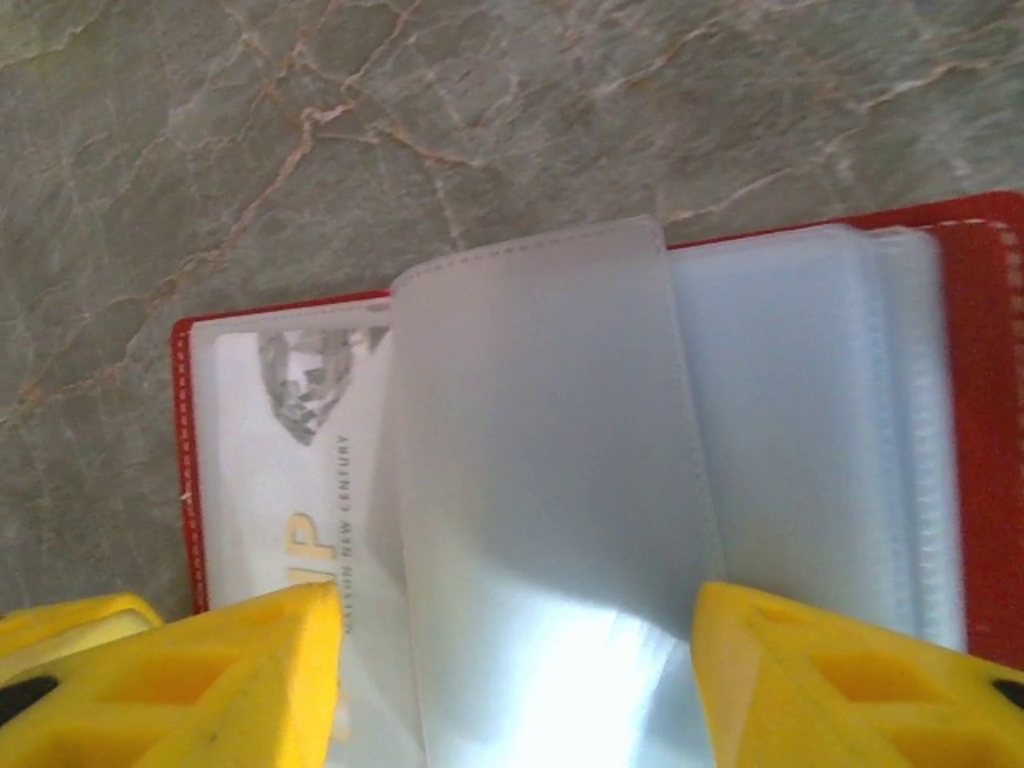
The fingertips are 1.8 cm off the table.
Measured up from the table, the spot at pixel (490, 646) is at 1.6 cm.
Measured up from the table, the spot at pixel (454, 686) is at 1.6 cm.
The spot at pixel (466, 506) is 1.7 cm above the table.
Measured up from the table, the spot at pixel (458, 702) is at 1.6 cm.
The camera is 10.2 cm above the table.
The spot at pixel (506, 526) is 1.6 cm above the table.
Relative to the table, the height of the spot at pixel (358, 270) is 0.0 cm.
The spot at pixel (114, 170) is 0.0 cm above the table.
